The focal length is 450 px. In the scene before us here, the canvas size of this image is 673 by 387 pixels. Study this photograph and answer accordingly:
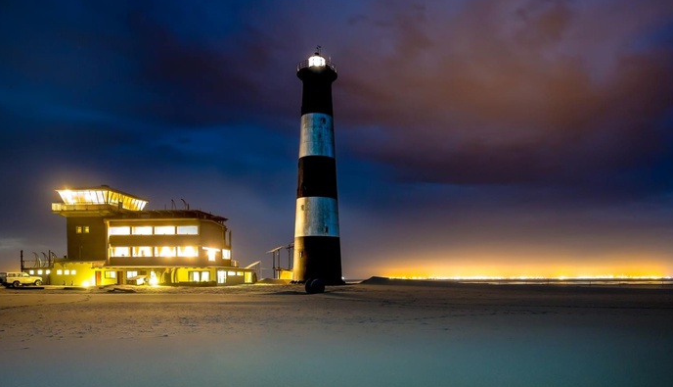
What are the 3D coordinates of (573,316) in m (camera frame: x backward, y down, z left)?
(-15.76, 4.57, -8.77)

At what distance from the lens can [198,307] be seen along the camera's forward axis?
21.8 meters

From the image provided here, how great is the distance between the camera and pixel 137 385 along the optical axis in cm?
747

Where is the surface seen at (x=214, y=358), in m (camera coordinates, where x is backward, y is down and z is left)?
(-9.52, 3.42, 2.49)

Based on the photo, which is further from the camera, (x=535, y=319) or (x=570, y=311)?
(x=570, y=311)

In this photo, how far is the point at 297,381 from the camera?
7511mm

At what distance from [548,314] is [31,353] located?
16.1m

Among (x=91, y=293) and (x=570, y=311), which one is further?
(x=91, y=293)

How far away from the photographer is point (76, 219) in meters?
63.6

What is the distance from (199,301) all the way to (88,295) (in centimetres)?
1281

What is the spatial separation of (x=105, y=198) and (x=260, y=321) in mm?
56347

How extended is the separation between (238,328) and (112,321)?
16.8ft

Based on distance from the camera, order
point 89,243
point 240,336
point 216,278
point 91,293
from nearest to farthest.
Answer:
point 240,336
point 91,293
point 216,278
point 89,243

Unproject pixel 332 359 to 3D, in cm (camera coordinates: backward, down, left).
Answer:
(-927, 343, 7)

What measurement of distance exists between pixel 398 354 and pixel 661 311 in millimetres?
14610

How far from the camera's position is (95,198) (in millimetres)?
64364

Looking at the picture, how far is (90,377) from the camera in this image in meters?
8.07

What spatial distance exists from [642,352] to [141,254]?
59.0 meters

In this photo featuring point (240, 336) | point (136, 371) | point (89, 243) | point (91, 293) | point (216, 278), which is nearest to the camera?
point (136, 371)

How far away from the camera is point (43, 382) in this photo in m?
7.81

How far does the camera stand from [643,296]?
88.4 feet

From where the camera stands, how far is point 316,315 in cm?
1755

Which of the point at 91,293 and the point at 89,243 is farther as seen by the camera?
the point at 89,243
